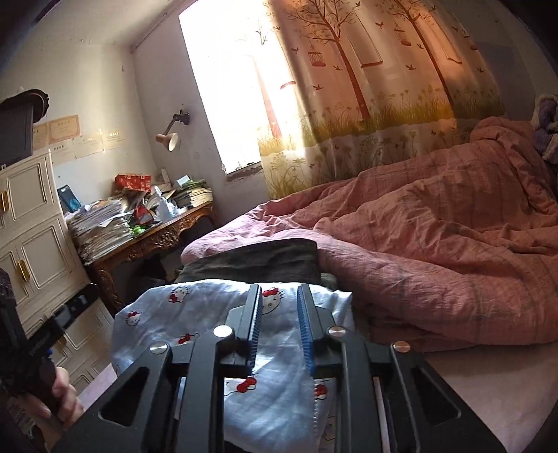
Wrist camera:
Looking at this photo, what's the depth of pixel (x=420, y=327), in cm? Digits only.
23.2

Looking at this photo, what's the depth of pixel (x=166, y=281), in cm? Digits only.
127.1

Looking at this photo, what's the depth of pixel (x=390, y=160), in cm? Digits only.
89.1

Looking at this photo, what's the depth of pixel (x=155, y=315), in cm? Digits only.
22.3

Looking at this photo, what's the depth of pixel (x=138, y=277), in cm? Digits only.
116.1

